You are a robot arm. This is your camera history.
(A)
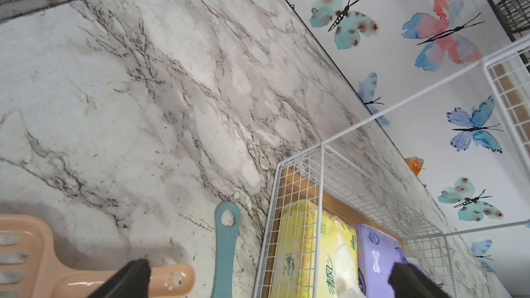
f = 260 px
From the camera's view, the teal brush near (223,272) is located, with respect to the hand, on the left.
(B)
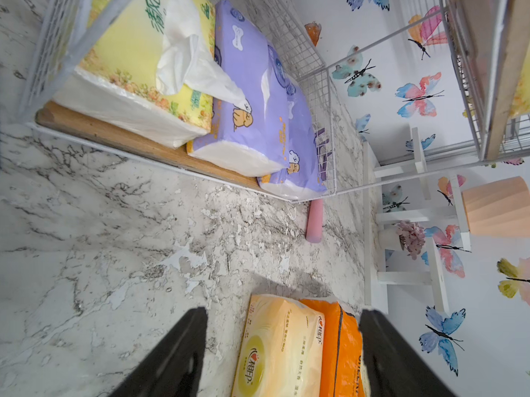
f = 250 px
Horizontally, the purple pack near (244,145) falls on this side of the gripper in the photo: left
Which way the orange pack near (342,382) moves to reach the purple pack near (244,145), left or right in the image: left.
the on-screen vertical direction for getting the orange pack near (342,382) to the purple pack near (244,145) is up
